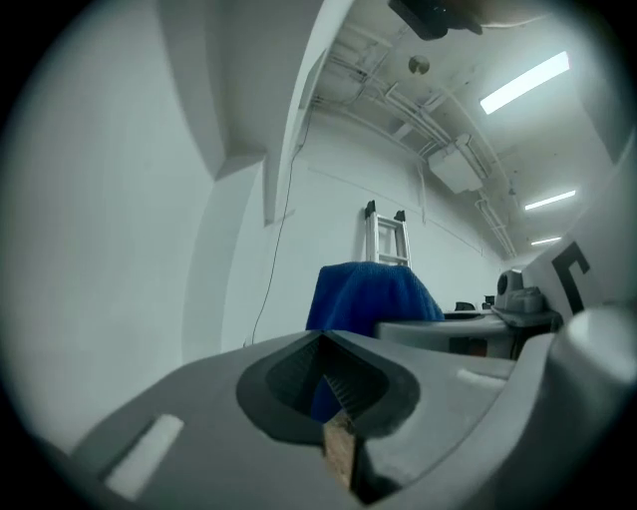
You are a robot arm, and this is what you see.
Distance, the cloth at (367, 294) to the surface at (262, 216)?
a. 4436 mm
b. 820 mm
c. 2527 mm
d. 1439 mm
b. 820 mm
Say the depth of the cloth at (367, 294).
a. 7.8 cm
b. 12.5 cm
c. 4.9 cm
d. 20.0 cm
b. 12.5 cm
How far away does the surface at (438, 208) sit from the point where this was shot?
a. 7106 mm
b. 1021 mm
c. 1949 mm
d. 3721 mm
c. 1949 mm
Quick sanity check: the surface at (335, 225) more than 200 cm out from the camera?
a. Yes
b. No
b. No
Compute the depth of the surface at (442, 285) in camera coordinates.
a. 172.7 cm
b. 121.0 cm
a. 172.7 cm
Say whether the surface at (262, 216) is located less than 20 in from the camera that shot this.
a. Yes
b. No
b. No
